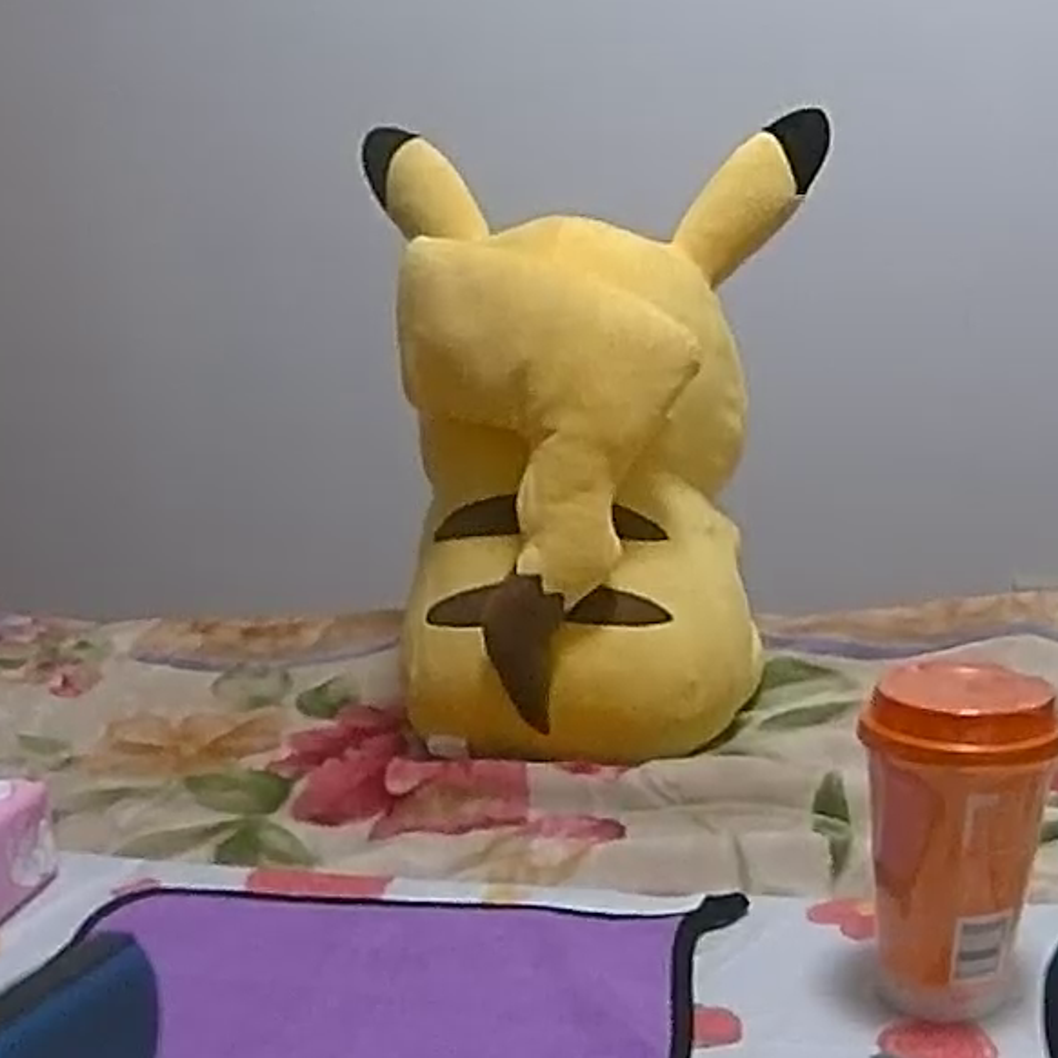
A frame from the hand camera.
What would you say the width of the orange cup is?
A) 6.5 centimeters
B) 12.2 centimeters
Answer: A
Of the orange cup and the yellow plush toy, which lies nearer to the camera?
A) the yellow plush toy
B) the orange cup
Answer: B
